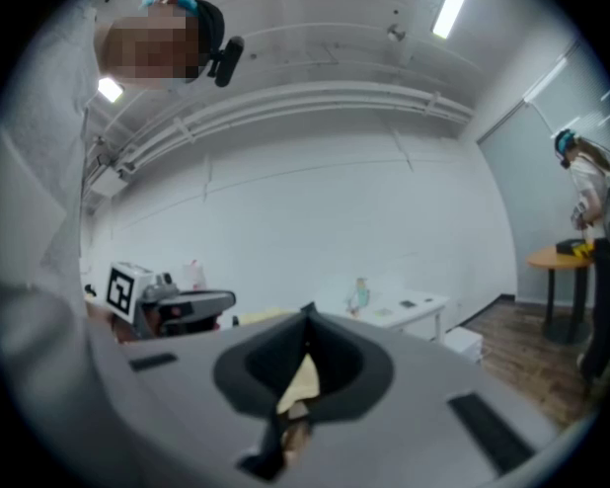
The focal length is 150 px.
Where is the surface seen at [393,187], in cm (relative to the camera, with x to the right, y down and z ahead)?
(95.6, -61.4, 141.5)

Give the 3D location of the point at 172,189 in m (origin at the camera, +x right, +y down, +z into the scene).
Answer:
(-1.885, -0.770, 1.634)

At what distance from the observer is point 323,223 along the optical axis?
1.41 meters

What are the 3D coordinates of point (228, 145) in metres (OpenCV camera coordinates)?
(-1.031, -1.316, 1.659)

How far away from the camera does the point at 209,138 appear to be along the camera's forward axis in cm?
170.9

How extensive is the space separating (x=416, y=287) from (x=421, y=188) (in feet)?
3.67

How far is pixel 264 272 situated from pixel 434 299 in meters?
1.40

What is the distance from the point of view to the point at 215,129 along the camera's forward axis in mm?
1281

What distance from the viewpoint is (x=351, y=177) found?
1.46 metres

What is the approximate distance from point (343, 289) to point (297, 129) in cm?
195.1

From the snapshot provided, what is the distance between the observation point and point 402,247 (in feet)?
4.37

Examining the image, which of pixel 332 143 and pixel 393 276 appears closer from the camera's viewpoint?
pixel 393 276

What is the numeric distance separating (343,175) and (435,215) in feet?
3.76

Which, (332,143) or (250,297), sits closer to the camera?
(250,297)

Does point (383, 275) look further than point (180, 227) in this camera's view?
No

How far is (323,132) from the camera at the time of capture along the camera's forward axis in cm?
159.3

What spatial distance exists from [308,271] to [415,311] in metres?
0.90

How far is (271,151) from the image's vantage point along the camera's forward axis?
62.94 inches

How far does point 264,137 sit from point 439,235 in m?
2.40

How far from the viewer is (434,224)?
133.2cm

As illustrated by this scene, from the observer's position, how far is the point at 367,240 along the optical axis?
1.36 meters
